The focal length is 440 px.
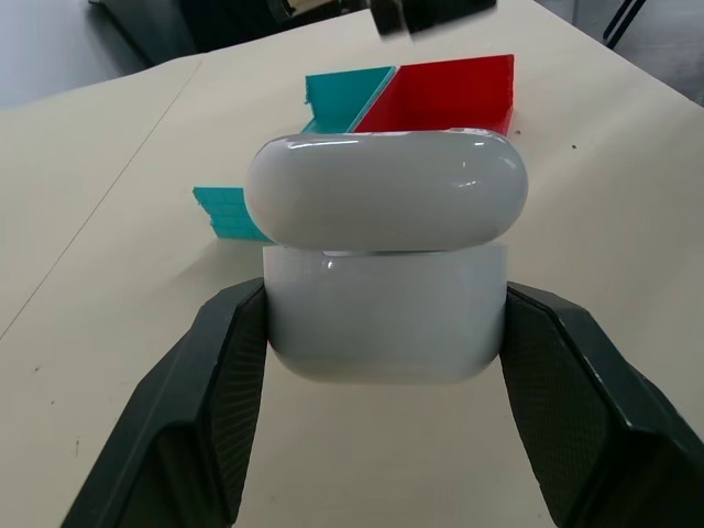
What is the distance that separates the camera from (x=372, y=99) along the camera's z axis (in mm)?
311

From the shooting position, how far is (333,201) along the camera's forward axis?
7.8 cm

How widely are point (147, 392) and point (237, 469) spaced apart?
0.066 feet

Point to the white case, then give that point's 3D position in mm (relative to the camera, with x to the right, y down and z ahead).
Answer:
(385, 265), at (7, 0, 82)

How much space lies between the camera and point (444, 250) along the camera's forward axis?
8.2cm

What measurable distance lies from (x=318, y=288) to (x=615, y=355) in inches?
2.03

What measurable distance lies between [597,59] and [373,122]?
0.235 m

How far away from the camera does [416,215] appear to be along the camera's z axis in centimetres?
7.7

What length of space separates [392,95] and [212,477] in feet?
1.044

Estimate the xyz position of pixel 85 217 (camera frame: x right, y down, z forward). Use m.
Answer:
(-0.252, -0.046, 0.408)

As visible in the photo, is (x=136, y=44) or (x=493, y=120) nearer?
(x=493, y=120)

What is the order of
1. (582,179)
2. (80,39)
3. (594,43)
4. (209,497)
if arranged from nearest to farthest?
1. (209,497)
2. (582,179)
3. (594,43)
4. (80,39)

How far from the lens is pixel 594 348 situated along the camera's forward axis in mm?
66

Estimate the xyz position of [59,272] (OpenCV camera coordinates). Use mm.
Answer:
(-230, 5, 340)

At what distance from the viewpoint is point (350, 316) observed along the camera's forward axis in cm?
8.4

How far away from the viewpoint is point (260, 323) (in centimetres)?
8.9

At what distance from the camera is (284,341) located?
90 millimetres
